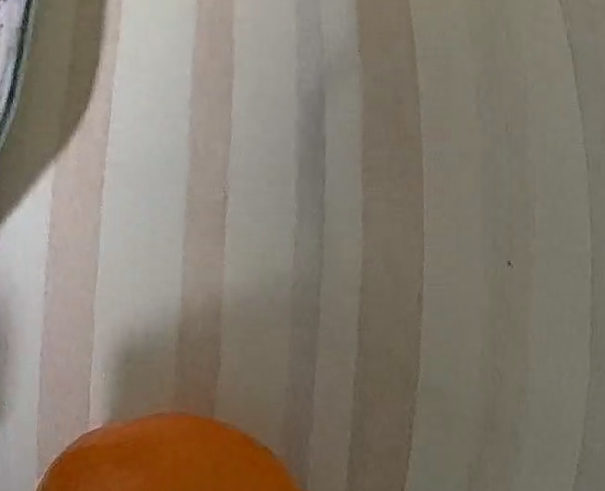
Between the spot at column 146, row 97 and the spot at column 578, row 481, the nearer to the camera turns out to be the spot at column 578, row 481.
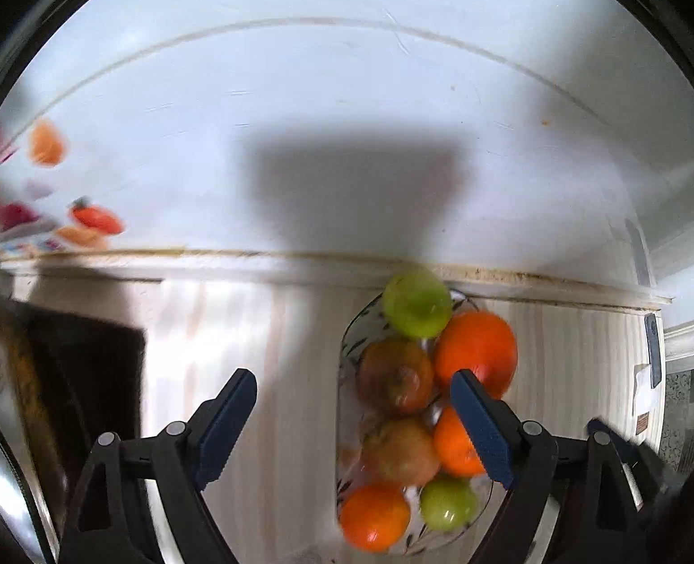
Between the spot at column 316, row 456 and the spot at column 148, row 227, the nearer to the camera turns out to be the spot at column 148, row 227.
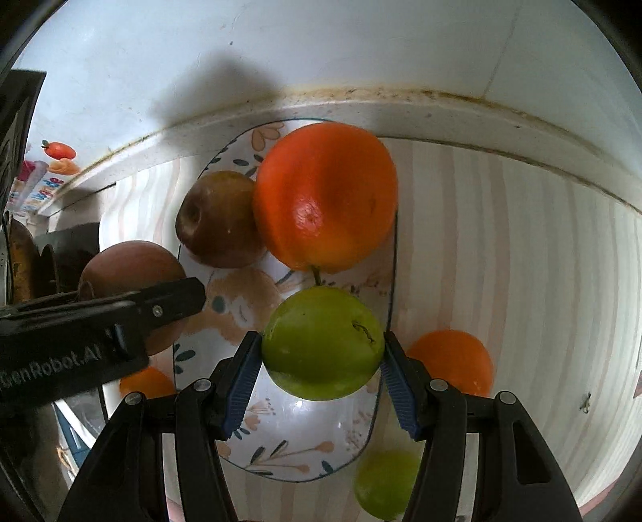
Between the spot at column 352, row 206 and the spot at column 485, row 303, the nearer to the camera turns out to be the spot at column 352, row 206.
